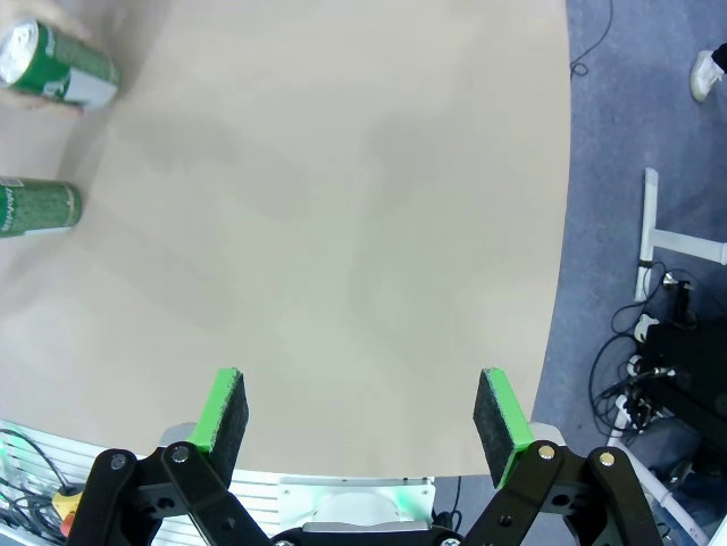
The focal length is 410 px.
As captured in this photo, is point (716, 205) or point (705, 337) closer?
point (705, 337)

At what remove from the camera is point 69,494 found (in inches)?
21.63

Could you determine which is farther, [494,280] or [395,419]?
[395,419]

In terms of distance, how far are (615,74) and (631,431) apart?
147.2cm

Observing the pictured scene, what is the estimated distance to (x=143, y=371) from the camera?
0.390 metres

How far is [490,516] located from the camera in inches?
2.88

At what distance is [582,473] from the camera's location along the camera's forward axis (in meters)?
0.087

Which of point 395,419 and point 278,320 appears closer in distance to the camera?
point 278,320

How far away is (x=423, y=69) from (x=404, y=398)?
1.053 ft

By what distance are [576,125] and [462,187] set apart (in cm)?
118.4

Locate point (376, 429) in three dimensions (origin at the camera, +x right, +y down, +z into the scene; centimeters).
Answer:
(1.3, 15.5, 41.7)

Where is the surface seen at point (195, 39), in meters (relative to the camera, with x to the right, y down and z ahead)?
(-0.161, -0.232, 0.326)

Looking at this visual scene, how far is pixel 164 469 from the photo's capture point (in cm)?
8.7

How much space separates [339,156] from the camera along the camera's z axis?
1.175 feet

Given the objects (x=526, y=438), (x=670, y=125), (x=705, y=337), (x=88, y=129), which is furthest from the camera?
(x=670, y=125)

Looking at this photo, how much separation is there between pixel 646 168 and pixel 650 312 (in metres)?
0.570

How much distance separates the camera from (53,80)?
22.3 cm

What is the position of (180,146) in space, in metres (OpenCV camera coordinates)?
(-0.172, -0.127, 0.347)

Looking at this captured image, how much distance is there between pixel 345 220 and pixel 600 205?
4.242 feet

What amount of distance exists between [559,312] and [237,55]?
137.2cm

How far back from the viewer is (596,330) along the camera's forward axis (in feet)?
4.597

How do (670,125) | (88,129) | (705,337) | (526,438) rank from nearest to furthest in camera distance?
1. (526,438)
2. (88,129)
3. (705,337)
4. (670,125)

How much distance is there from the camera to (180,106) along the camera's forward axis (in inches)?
13.36
